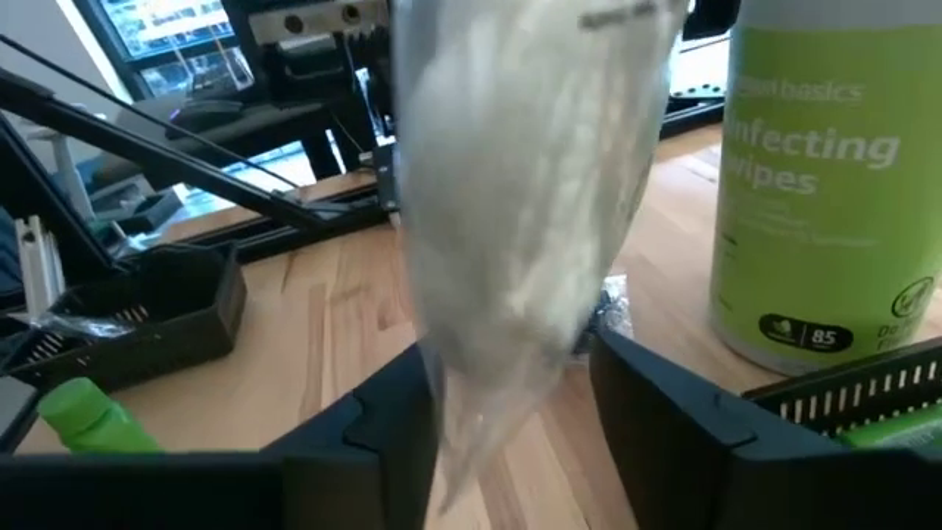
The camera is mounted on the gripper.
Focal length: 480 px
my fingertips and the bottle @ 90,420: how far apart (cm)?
about 23.3 cm
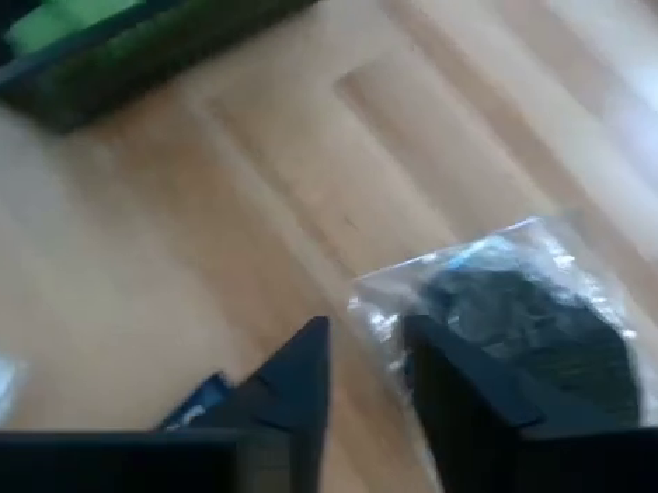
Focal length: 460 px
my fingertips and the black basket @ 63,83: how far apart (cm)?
about 12.6 cm
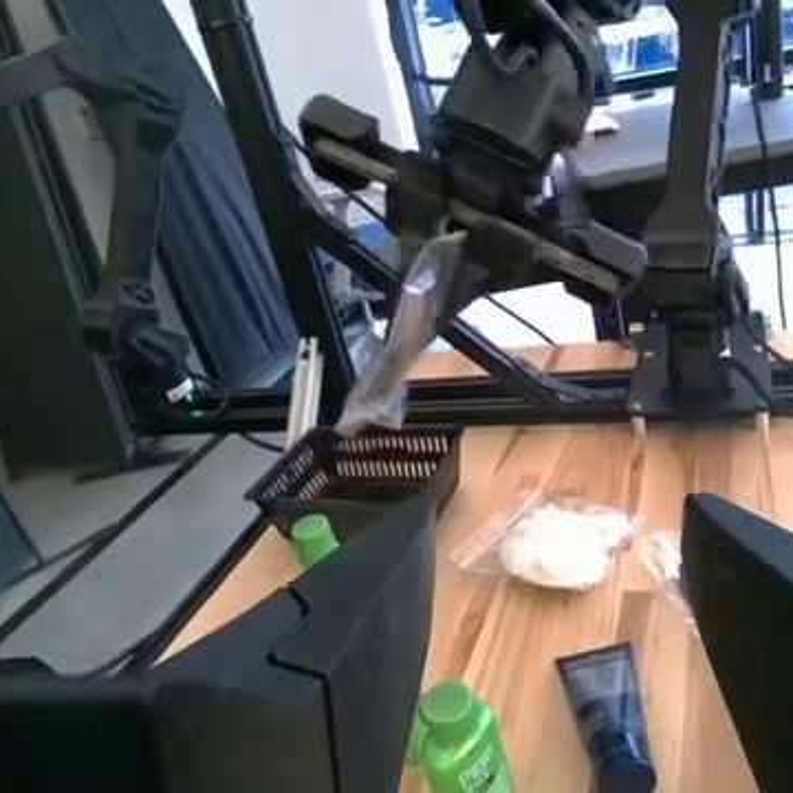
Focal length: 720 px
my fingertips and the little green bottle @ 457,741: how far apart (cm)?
about 22.6 cm
